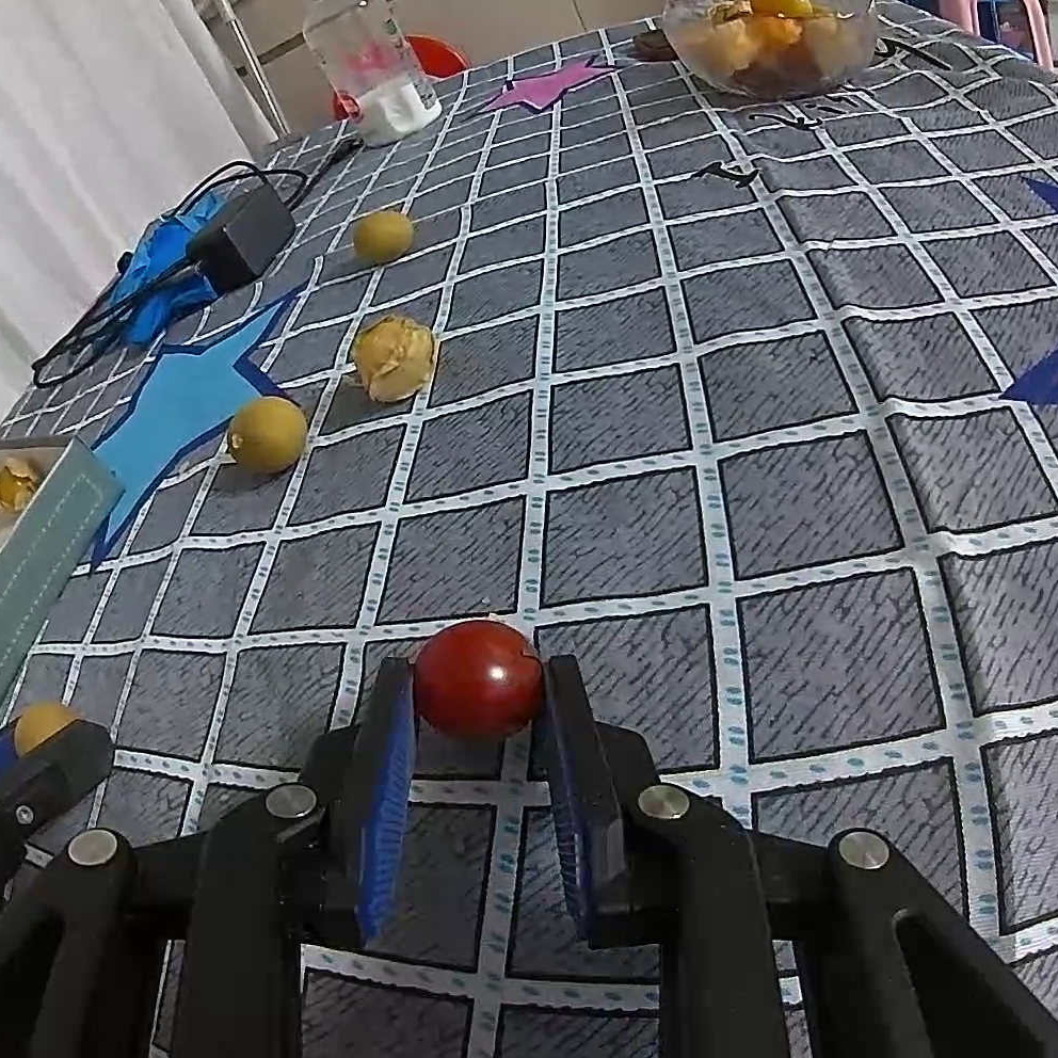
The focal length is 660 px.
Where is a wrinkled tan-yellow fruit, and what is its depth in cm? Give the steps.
Pixel: (269, 430)
Opposite edges: (266, 396), (266, 474)
Apparent span = 474 - 396 = 78 px
Actual span ≈ 2.6 cm
Distance = focal length * actual span / apparent span = 660 * 2.6 / 78 = 22.0 cm
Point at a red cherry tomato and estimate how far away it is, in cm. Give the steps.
Pixel: (476, 671)
Opposite edges: (414, 679), (542, 679)
Apparent span = 542 - 414 = 128 px
Actual span ≈ 2.3 cm
Distance = focal length * actual span / apparent span = 660 * 2.3 / 128 = 11.9 cm
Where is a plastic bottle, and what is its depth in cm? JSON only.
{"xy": [369, 64], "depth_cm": 40.2}
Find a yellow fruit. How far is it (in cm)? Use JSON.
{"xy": [381, 233], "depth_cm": 28.1}
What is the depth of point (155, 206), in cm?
115.2
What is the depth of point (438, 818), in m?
0.121
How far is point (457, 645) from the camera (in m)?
0.114
